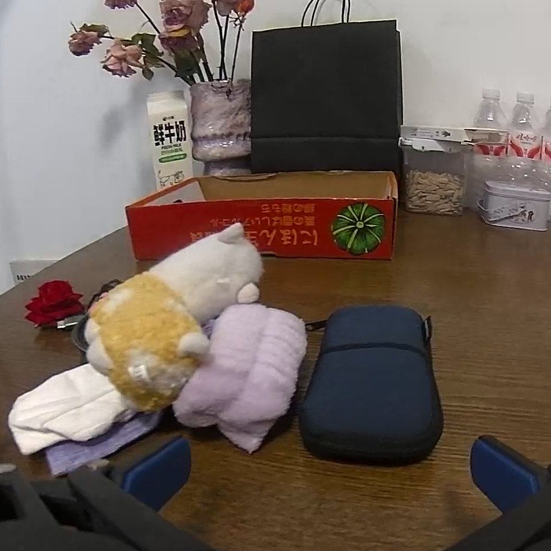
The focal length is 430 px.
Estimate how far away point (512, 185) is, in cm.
62.0
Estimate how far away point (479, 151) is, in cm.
64.5
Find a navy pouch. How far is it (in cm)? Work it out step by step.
Location: (372, 385)
Edge pixels: (307, 385), (437, 385)
Size in pixels = 437 − 307 = 130 px
True size ≈ 7.0 cm
Depth = focal length × true size ÷ size in pixels = 430 × 7.0 ÷ 130 = 23.2 cm
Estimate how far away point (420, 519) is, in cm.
18.1
